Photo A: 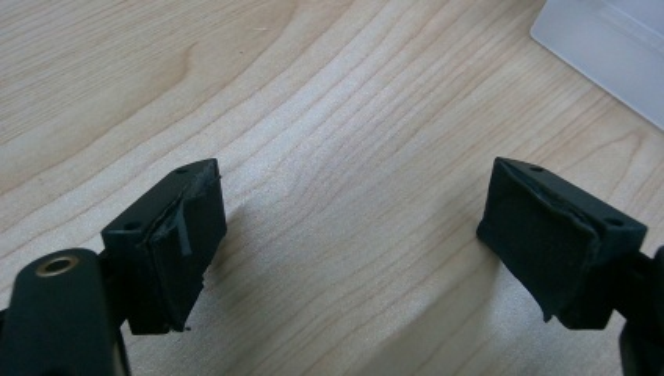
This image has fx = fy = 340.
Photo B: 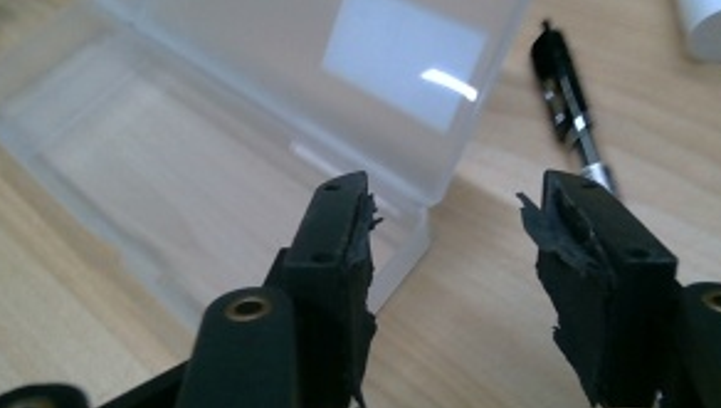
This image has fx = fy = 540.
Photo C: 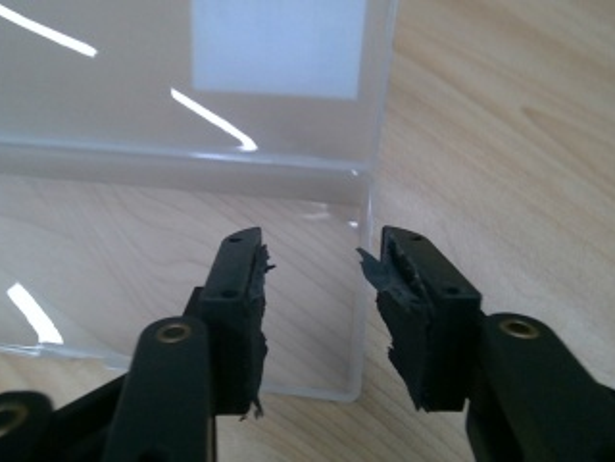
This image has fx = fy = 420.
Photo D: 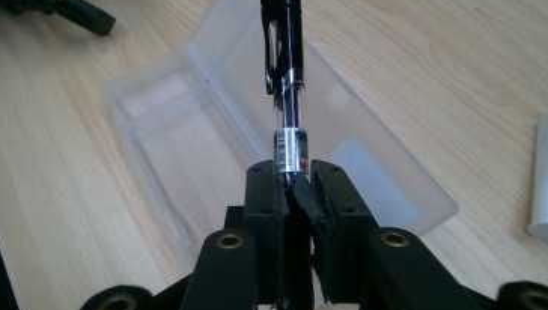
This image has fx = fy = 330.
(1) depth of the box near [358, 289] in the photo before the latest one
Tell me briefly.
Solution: It's roughly 15 centimeters from the lens.
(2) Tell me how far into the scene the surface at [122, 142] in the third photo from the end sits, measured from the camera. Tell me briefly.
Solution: About 24 centimeters.
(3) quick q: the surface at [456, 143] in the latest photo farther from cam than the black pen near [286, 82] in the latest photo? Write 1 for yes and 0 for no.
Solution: 1
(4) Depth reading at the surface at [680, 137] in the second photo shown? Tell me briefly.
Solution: 18 centimeters, roughly.
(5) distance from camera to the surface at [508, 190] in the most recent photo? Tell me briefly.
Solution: The depth is 22 centimeters.
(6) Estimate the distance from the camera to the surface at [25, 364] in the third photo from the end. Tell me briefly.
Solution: 19 centimeters.
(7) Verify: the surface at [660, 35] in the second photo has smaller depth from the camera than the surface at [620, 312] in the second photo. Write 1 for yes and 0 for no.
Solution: 0
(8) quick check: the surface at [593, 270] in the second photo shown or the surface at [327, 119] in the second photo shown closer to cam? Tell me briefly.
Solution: Closer: the surface at [593, 270] in the second photo shown
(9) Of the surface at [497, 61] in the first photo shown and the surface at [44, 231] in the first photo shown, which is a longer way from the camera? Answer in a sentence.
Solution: It would be the surface at [497, 61] in the first photo shown.
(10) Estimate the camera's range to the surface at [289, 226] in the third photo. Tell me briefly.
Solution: It's 16 centimeters away.
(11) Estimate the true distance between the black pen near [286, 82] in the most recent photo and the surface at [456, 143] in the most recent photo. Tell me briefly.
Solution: My estimate is 19 centimeters.
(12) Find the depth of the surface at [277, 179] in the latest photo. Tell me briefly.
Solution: Around 10 centimeters.
